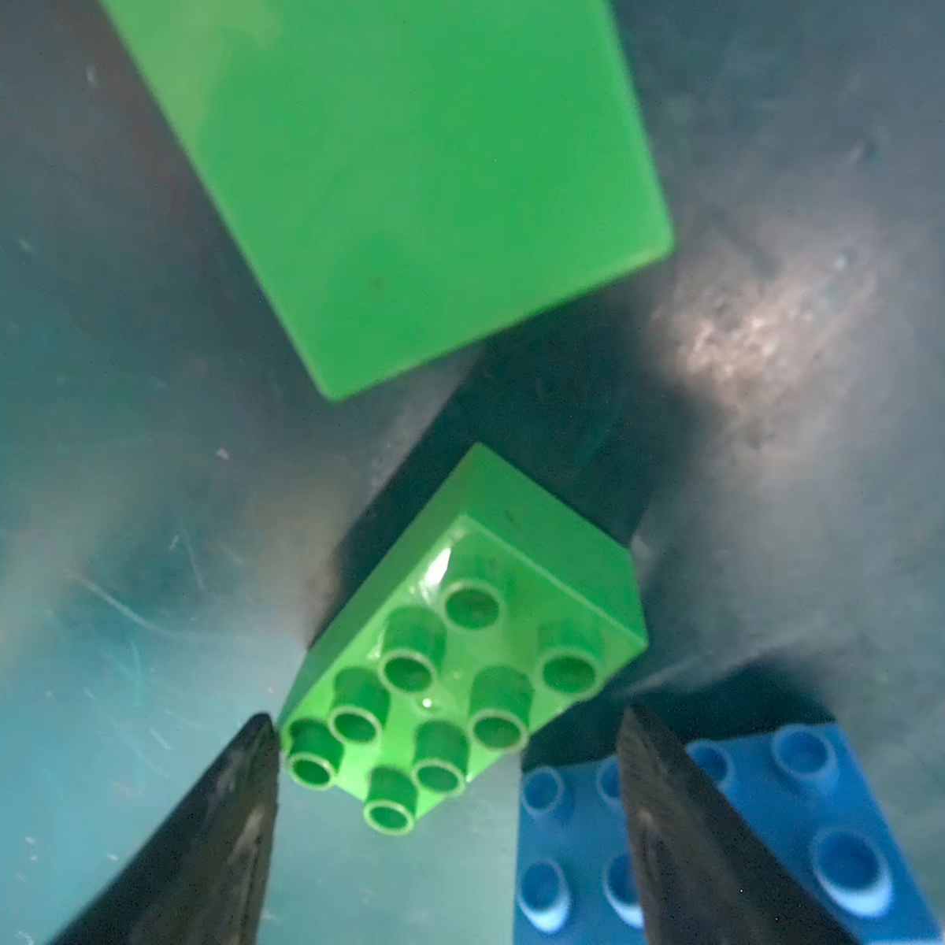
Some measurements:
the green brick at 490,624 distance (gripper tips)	3.2 centimeters.
